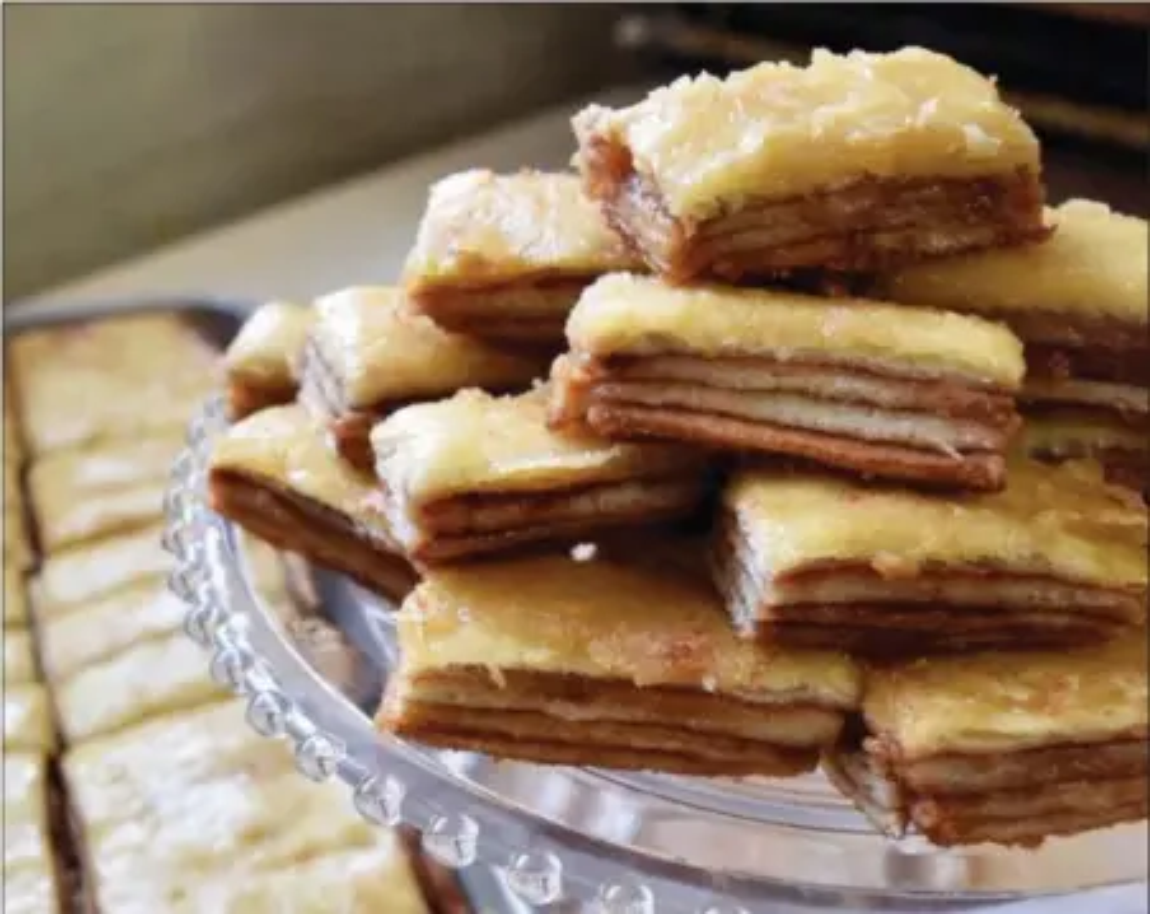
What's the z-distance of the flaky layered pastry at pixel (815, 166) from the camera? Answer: 317 millimetres
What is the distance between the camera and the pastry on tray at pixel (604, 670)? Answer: 315 millimetres
